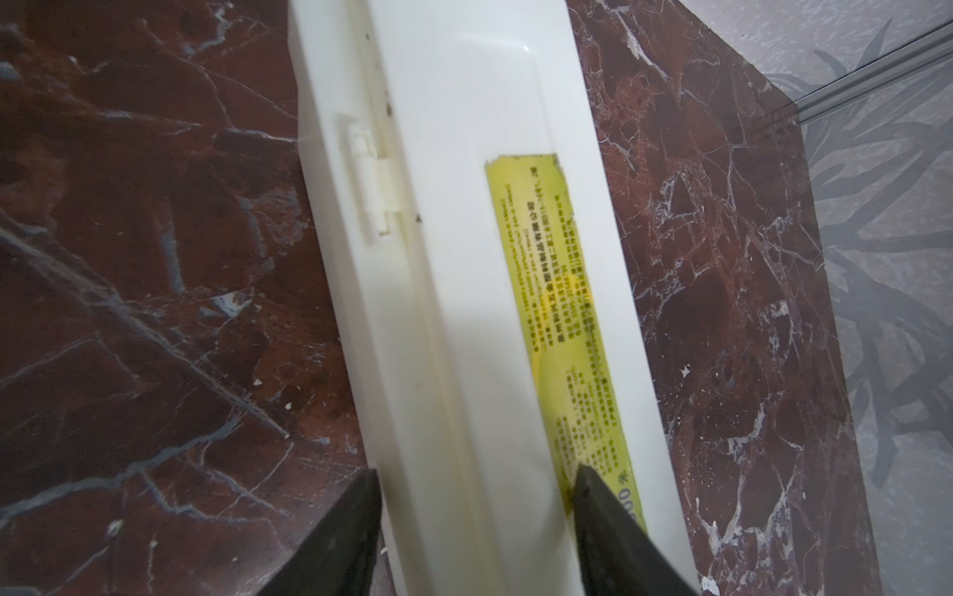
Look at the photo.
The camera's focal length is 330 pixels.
hmm, the yellow-green label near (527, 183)... left of my hand or right? Right.
